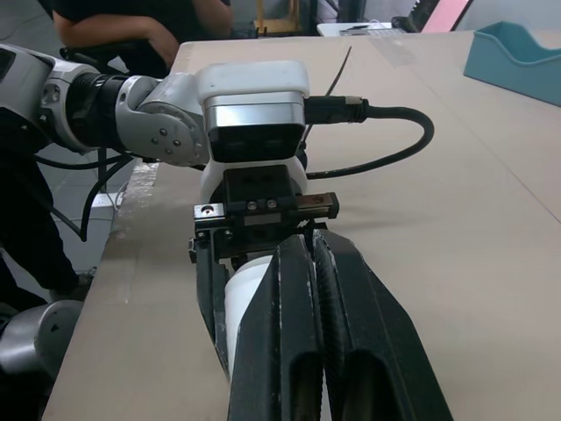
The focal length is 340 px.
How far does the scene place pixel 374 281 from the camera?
0.238ft

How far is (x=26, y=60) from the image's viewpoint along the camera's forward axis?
245mm

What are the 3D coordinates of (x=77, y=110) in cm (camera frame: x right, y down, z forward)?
(-14.8, -7.4, 24.8)

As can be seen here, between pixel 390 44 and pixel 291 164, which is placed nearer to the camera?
pixel 291 164

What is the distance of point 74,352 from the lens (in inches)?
8.30

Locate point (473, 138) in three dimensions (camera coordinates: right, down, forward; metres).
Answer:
(0.220, -0.082, 0.383)

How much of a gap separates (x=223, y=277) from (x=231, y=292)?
4.0cm

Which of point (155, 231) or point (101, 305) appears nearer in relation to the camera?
point (101, 305)

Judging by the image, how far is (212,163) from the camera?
190 millimetres

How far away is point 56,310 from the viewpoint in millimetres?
349

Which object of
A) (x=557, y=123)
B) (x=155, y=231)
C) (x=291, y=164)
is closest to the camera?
(x=291, y=164)

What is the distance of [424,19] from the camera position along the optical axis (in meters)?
0.868

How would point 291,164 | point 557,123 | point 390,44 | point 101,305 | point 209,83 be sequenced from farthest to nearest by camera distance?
point 390,44 > point 557,123 > point 101,305 > point 291,164 > point 209,83

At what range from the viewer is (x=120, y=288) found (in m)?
0.244

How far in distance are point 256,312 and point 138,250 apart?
0.751ft

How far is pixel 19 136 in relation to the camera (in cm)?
24.7

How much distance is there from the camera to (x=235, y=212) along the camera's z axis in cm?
16.6

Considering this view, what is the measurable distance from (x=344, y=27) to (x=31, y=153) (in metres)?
0.820

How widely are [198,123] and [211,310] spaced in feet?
0.431

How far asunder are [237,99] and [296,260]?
0.085 metres

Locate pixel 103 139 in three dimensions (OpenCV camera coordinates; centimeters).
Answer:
(-13.2, -5.4, 25.6)

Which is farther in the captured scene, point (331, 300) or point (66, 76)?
point (66, 76)

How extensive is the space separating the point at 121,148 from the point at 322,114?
0.174 m
